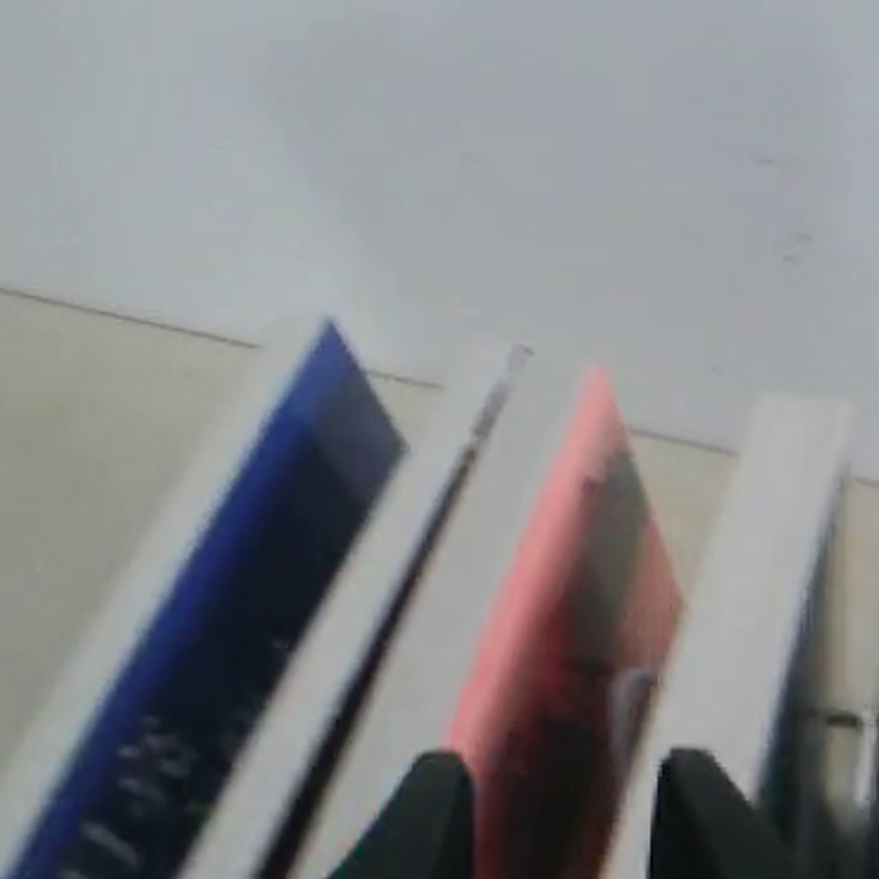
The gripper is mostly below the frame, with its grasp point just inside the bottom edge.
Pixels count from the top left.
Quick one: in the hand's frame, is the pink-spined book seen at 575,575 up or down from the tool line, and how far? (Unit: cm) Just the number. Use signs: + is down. 2.5
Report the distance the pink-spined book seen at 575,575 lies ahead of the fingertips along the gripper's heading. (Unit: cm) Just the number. 12.7
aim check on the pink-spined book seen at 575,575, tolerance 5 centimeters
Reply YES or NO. YES.
